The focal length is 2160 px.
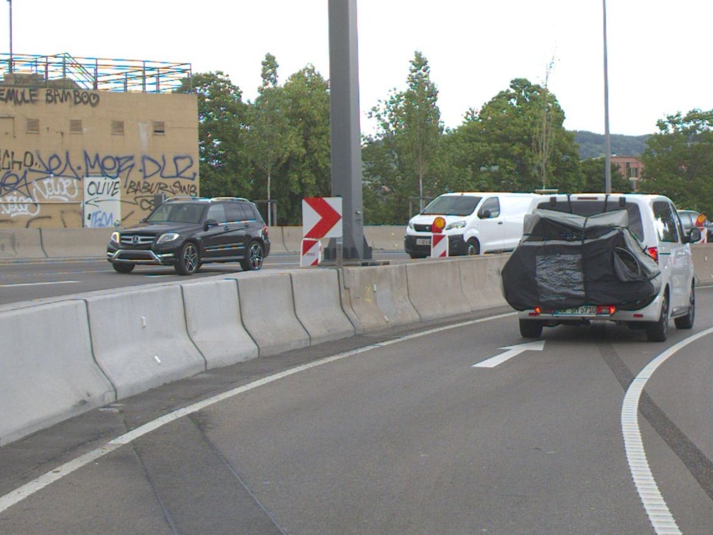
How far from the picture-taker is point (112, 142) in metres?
59.4

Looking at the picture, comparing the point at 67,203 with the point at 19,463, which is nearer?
the point at 19,463

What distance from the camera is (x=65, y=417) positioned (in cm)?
1556

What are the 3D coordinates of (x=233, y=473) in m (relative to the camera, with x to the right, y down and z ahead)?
(-0.74, 1.24, 13.09)

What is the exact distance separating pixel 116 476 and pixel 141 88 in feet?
157

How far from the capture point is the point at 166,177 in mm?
60562

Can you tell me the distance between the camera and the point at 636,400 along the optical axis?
18.9 m

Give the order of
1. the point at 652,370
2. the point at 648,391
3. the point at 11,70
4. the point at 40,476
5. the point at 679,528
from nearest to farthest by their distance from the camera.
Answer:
the point at 679,528, the point at 40,476, the point at 648,391, the point at 652,370, the point at 11,70

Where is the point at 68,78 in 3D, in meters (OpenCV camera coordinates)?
(-7.81, -5.09, 58.82)

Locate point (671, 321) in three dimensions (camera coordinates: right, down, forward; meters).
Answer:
(3.83, 0.65, 26.12)

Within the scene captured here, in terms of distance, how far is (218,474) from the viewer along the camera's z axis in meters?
13.0

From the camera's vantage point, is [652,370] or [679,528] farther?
[652,370]

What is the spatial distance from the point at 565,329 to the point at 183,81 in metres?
37.3

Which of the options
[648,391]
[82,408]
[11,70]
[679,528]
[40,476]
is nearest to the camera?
[679,528]

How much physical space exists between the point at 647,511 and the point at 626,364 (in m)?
11.6

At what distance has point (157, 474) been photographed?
13.0 meters

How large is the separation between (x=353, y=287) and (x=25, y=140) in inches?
1267

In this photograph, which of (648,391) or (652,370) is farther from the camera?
(652,370)

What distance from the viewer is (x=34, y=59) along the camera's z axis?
68.3m

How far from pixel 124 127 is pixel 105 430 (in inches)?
1752

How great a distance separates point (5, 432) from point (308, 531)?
3.93 metres

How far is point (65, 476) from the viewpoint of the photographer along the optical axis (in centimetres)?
1282

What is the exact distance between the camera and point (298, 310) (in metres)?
24.7
